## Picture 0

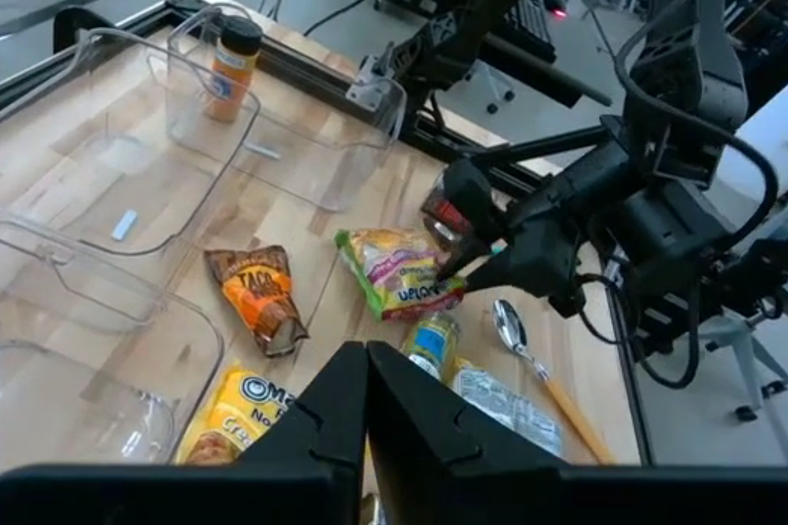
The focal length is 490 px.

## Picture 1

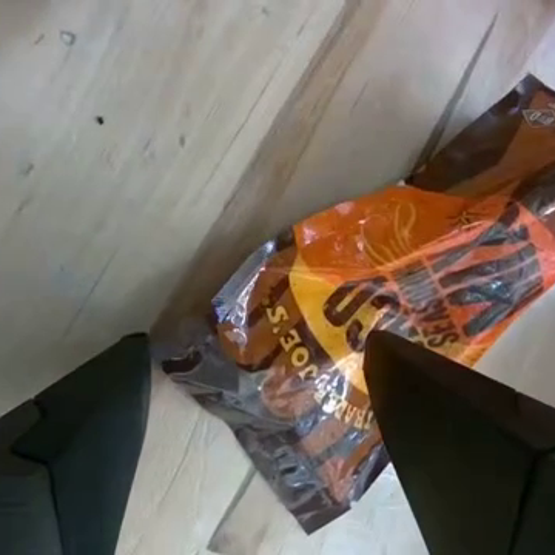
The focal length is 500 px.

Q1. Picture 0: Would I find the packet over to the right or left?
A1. left

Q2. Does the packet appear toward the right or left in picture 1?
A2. right

